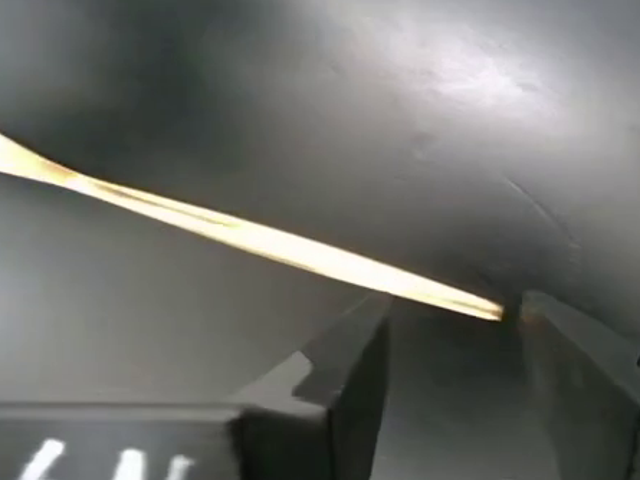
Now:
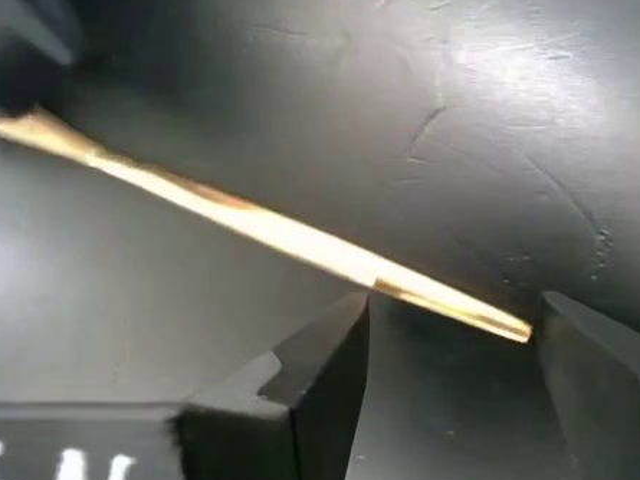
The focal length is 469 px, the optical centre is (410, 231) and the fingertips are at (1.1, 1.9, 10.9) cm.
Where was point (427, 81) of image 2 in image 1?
[414, 111]
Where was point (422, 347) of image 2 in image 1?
[416, 339]
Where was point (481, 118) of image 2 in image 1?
[462, 143]
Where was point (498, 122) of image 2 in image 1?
[478, 146]
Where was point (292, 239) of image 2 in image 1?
[290, 250]
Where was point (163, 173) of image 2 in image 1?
[150, 196]
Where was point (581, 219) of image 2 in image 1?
[554, 226]
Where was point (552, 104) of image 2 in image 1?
[526, 129]
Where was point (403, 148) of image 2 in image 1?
[390, 169]
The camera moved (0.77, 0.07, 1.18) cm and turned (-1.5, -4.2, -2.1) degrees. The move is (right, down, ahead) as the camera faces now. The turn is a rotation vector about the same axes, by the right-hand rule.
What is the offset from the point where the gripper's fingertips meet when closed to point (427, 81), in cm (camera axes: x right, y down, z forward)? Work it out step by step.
Same point in image 1: (414, 111)
Lens distortion: small
Corrected for the turn = (414, 111) rotated by (1.5, 4.2, 2.1) degrees = (453, 98)
Shift in x = 453 − 427 = 26 px
Pixels from centre = 453 − 410 = 43 px
Depth = (focal length × move right − pixels from centre × move ahead) ÷ shift = (469 × 0.77 − 43 × 1.18) ÷ 26 = (361.13 − 50.74) ÷ 26 = 310.39 ÷ 26 = 11.9 cm
Right of the camera = (x − centre x) × depth ÷ focal length = (427 − 410) × 11.9 ÷ 469 = 0.4 cm
Down from the camera = (y − centre y) × depth ÷ focal length = (81 − 231) × 11.9 ÷ 469 = -3.8 cm
From the fingertips = (right, down, depth) − fingertips = (0.4, -3.8, 11.9) − (1.1, 1.9, 10.9) = (-0.7, -5.7, 1.0) cm
Between the fingers? no
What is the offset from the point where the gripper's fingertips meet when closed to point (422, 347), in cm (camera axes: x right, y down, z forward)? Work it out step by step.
Same point in image 1: (416, 339)
Lens distortion: small
Corrected for the turn = (416, 339) rotated by (1.5, 4.2, 2.1) degrees = (447, 327)
Shift in x = 447 − 422 = 25 px
Pixels from centre = 447 − 410 = 37 px
Depth = (focal length × move right − pixels from centre × move ahead) ÷ shift = (469 × 0.77 − 37 × 1.18) ÷ 25 = (361.13 − 43.66) ÷ 25 = 317.47 ÷ 25 = 12.7 cm
Right of the camera = (x − centre x) × depth ÷ focal length = (422 − 410) × 12.7 ÷ 469 = 0.3 cm
Down from the camera = (y − centre y) × depth ÷ focal length = (347 − 231) × 12.7 ÷ 469 = 3.1 cm
From the fingertips = (right, down, depth) − fingertips = (0.3, 3.1, 12.7) − (1.1, 1.9, 10.9) = (-0.8, 1.2, 1.8) cm
Between the fingers? no
